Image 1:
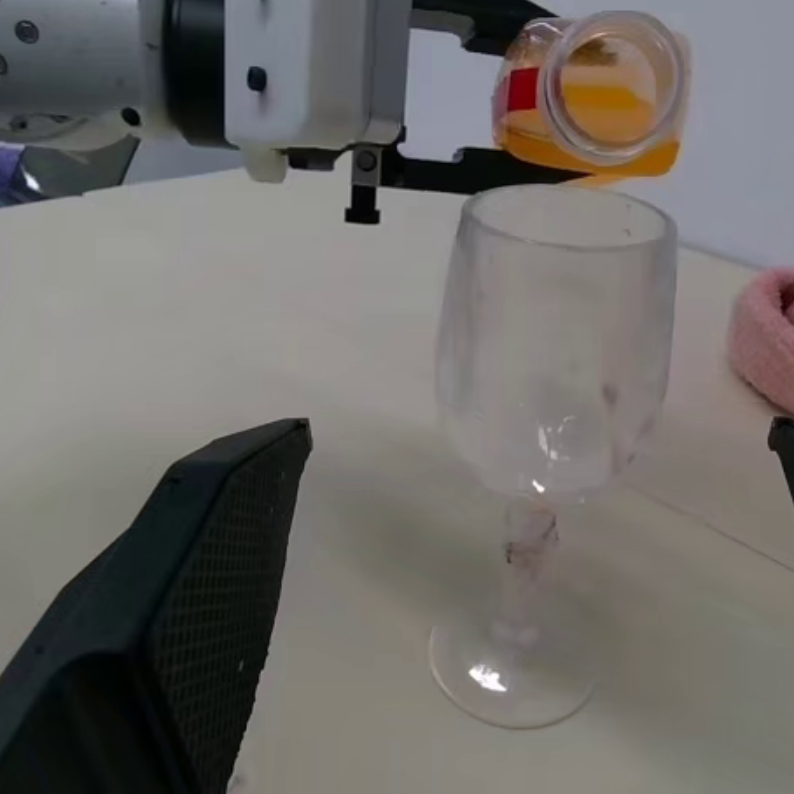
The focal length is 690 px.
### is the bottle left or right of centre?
Right

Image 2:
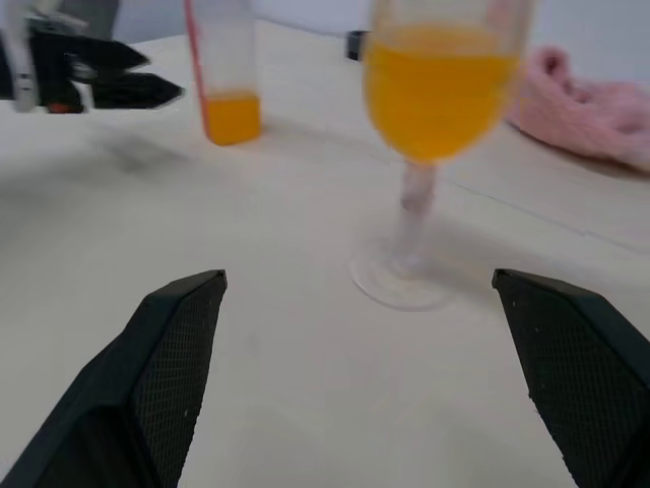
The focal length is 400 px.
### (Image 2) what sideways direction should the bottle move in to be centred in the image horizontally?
Right

